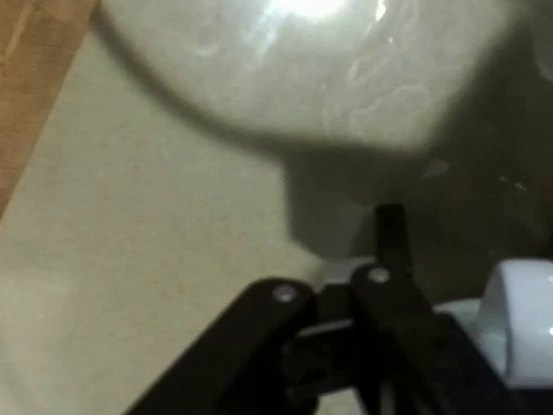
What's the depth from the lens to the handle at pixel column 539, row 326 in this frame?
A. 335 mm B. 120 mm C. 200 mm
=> B. 120 mm
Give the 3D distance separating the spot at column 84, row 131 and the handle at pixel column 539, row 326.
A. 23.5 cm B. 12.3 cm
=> B. 12.3 cm
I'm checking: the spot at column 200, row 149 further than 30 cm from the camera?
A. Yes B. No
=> B. No
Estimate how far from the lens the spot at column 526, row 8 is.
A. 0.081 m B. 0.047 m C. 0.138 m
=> C. 0.138 m
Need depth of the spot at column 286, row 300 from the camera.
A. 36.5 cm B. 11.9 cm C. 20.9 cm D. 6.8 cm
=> B. 11.9 cm
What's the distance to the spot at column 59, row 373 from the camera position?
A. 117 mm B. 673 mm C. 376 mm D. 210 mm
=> D. 210 mm
